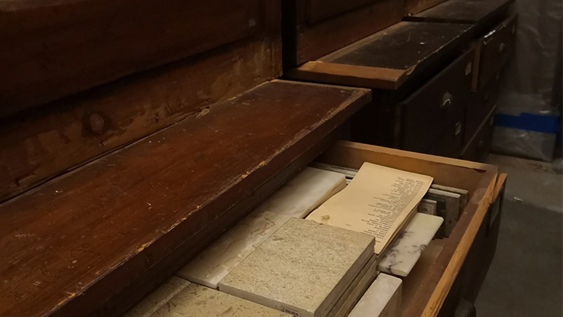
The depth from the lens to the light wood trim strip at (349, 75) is 1.44 m.
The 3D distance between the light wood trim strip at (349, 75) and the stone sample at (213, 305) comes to 0.60 m.
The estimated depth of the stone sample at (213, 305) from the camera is 1.01 m.
